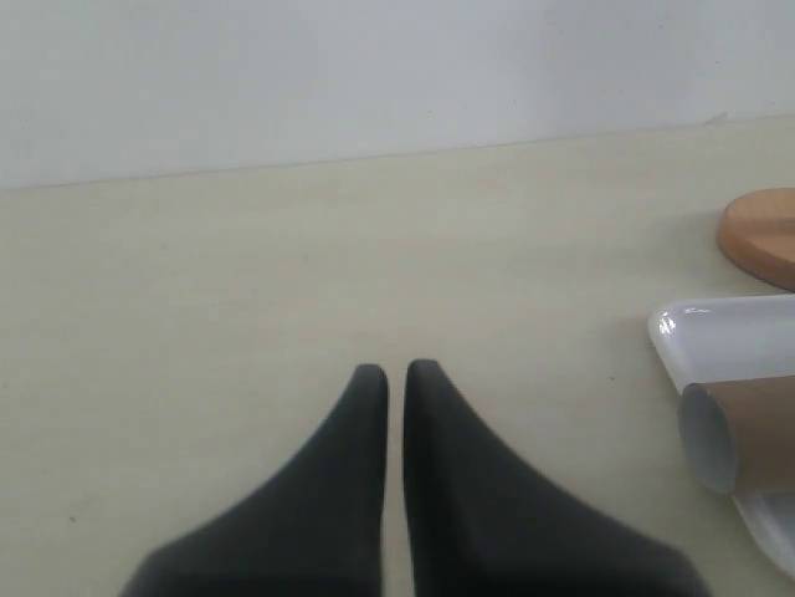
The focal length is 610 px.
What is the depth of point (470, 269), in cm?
48.1
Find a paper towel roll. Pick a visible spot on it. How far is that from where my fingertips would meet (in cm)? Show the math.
Where the fingertips would meet: pixel (403, 434), depth ≈ 12.0 cm
Paper towel roll: pixel (735, 423), depth ≈ 26.4 cm
Forward = object depth − fingertip depth = 26.4 − 12.0 = 14.4 cm
Right of the fingertips ≈ 14.4 cm
Down from the fingertips ≈ 3.3 cm
Straight-line distance = √(forward² + right² + down²) = √(14.4² + 14.4² + 3.3²) = 20.6 cm
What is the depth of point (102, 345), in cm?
43.9
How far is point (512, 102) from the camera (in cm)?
65.3
